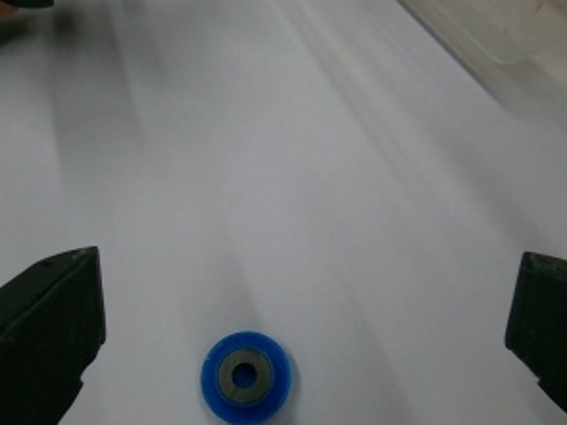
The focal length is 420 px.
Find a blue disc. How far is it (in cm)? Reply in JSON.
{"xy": [246, 370], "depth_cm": 14.0}
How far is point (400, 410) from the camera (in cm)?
13.4
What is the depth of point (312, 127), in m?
0.199
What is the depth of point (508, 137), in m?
0.183
